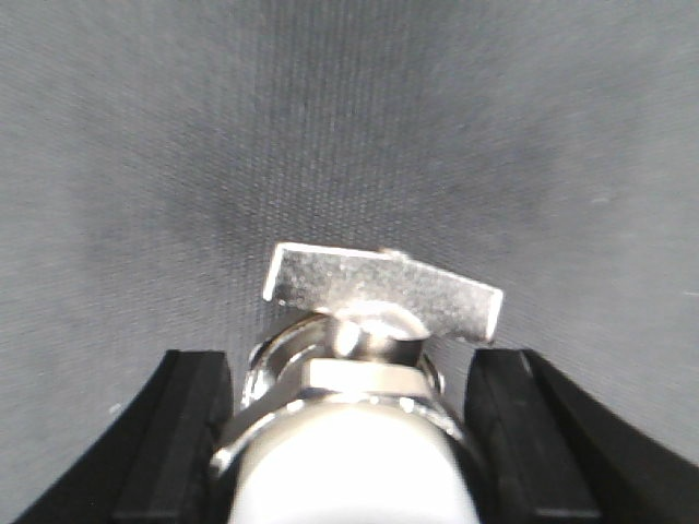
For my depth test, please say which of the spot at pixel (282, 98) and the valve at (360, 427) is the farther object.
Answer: The spot at pixel (282, 98)
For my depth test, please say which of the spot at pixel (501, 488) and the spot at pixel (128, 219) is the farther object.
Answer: The spot at pixel (128, 219)
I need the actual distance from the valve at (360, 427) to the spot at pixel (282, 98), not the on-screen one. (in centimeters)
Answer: 13.3 centimetres
